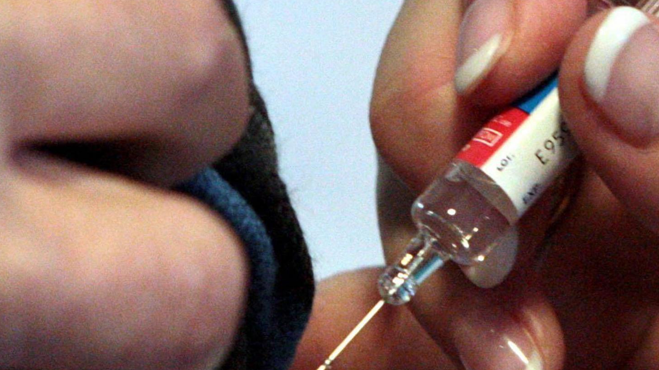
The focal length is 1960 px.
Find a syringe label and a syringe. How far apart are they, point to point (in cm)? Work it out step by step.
Syringe label: at (525, 146), depth ≈ 24.1 cm
Syringe: at (535, 123), depth ≈ 24.3 cm
Gap across the image ≈ 0.3 cm
Depth gap = 24.3 − 24.1 = 0.2 cm
Straight-line distance = √(gap across the image² + depth gap²) = √(0.3² + 0.2²) = 0.4 cm
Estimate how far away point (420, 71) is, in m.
0.260
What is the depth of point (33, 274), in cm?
15.1
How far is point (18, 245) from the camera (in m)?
0.151
